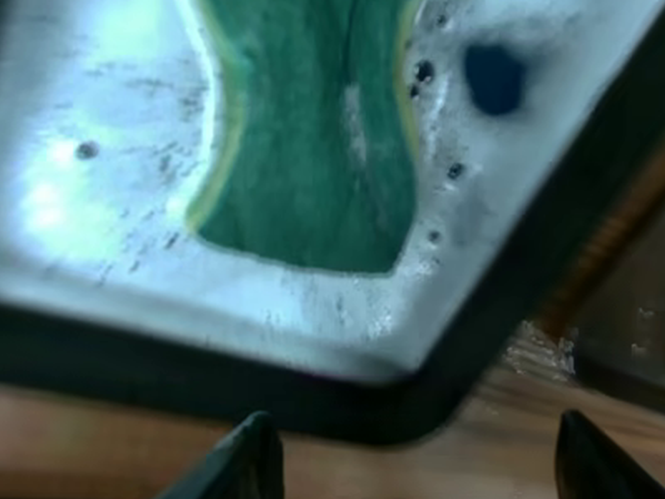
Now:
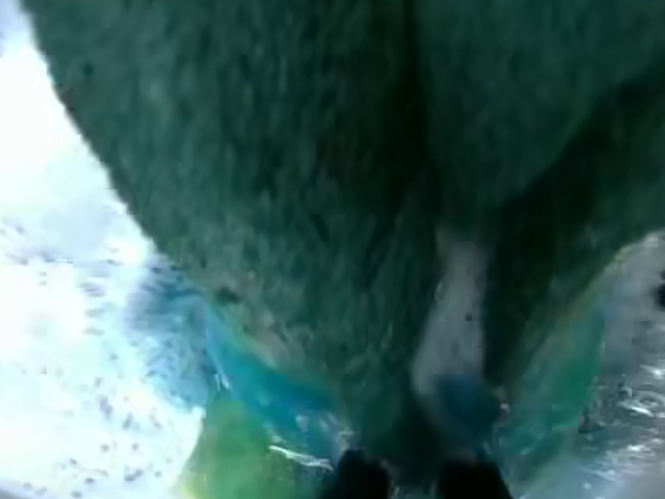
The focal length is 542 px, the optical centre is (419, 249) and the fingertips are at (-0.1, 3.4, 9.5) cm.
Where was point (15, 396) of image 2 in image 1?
[108, 177]
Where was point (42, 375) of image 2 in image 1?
[129, 154]
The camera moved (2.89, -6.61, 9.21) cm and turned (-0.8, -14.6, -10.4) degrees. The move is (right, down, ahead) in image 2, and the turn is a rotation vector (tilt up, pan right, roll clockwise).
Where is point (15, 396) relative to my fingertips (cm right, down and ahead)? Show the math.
Same point in image 1: (108, 177)
Lens distortion: small
Corrected for the turn = (108, 177) rotated by (0.8, 14.6, 10.4) degrees = (286, 139)
Parallax in x = 286 - 15 = 271 px
Pixels from centre = 286 - 419 = -133 px
Depth = (focal length × move right - pixels from centre × move ahead) / parallax = (542 × 2.89 - (-133) × 9.21) / 271 = (1566.38 - (-1224.93)) / 271 = 2791.31 / 271 = 10.3 cm
Right of the camera = (x - centre x) × depth / focal length = (15 - 419) × 10.3 / 542 = -7.7 cm
Down from the camera = (y - centre y) × depth / focal length = (396 - 249) × 10.3 / 542 = 2.8 cm
Offset = (right, down, depth) - fingertips = (-7.7, 2.8, 10.3) - (-0.1, 3.4, 9.5) = (-7.6, -0.6, 0.8) cm
Would the fingertips close on that exact spot? no
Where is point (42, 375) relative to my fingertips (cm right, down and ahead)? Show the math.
Same point in image 1: (129, 154)
Lens distortion: small
Corrected for the turn = (129, 154) rotated by (0.8, 14.6, 10.4) degrees = (307, 120)
Parallax in x = 307 - 42 = 265 px
Pixels from centre = 307 - 419 = -112 px
Depth = (focal length × move right - pixels from centre × move ahead) / parallax = (542 × 2.89 - (-112) × 9.21) / 265 = (1566.38 - (-1031.52)) / 265 = 2597.9 / 265 = 9.8 cm
Right of the camera = (x - centre x) × depth / focal length = (42 - 419) × 9.8 / 542 = -6.8 cm
Down from the camera = (y - centre y) × depth / focal length = (375 - 249) × 9.8 / 542 = 2.3 cm
Offset = (right, down, depth) - fingertips = (-6.8, 2.3, 9.8) - (-0.1, 3.4, 9.5) = (-6.7, -1.1, 0.3) cm
Would the fingertips close on that exact spot? no
